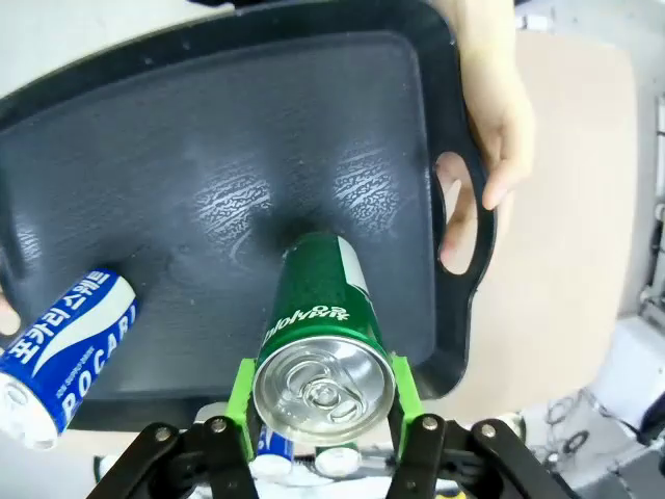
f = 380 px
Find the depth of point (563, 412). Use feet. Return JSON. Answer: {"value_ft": 6.1}
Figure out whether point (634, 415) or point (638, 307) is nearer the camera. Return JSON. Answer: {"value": "point (634, 415)"}
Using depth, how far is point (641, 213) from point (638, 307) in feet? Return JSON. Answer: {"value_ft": 1.9}
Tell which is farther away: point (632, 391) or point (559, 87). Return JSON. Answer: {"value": "point (632, 391)"}
